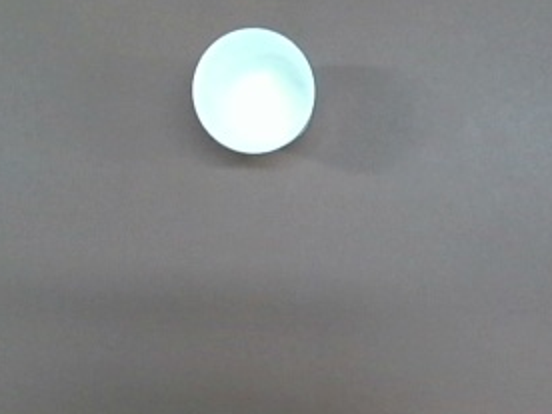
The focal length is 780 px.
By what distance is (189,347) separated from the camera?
58.8cm

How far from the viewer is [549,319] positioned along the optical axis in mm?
544

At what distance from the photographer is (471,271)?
0.554m

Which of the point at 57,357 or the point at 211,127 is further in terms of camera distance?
the point at 57,357

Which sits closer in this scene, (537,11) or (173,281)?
(537,11)

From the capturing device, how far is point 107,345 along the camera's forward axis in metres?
0.599

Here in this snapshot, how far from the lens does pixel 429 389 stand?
0.559m

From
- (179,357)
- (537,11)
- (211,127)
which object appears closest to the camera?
(211,127)

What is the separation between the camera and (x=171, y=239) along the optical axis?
0.590 meters

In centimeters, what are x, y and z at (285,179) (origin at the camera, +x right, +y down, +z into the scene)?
(0.8, -1.9, 57.6)

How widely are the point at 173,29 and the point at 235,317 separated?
0.702ft

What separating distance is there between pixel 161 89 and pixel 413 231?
0.691ft

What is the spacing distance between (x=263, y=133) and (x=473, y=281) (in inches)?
7.26

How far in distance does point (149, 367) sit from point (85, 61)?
9.06 inches

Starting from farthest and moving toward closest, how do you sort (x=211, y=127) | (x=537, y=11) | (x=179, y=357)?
(x=179, y=357) > (x=537, y=11) > (x=211, y=127)

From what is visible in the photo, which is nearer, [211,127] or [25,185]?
[211,127]

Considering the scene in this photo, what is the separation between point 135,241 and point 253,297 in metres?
0.097

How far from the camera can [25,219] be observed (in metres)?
0.609

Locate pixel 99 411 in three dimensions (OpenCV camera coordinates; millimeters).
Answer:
(-134, 157, 600)

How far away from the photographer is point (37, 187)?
607 mm

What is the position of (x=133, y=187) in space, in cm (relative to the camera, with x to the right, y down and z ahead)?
(-10.4, -1.3, 59.5)

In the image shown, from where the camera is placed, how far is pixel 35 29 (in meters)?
0.606

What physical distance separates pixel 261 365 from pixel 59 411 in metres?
0.161
